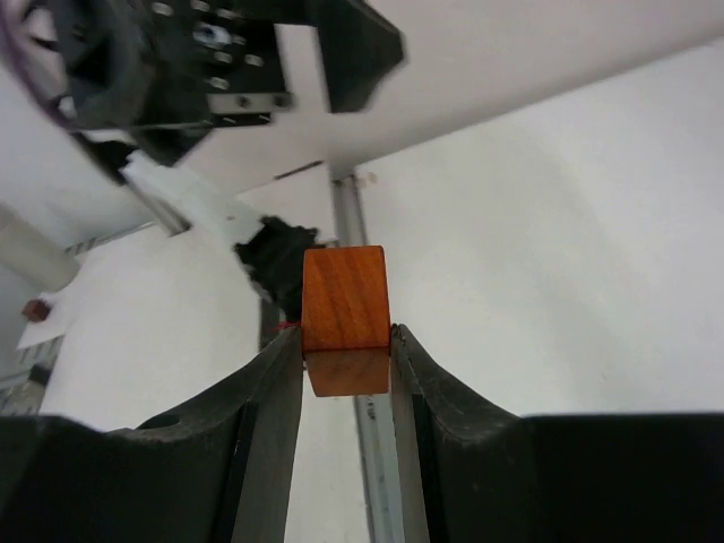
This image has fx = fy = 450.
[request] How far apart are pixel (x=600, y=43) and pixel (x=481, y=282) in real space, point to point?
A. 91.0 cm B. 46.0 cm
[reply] B.
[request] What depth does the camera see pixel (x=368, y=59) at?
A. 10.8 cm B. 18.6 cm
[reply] B.
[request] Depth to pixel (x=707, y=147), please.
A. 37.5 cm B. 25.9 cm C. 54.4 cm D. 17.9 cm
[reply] C.
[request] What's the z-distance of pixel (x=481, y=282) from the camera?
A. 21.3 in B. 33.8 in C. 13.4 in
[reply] A.
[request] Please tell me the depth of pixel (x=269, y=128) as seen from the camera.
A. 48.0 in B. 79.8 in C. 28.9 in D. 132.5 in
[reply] C.
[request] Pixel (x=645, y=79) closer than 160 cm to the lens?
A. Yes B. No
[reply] A.
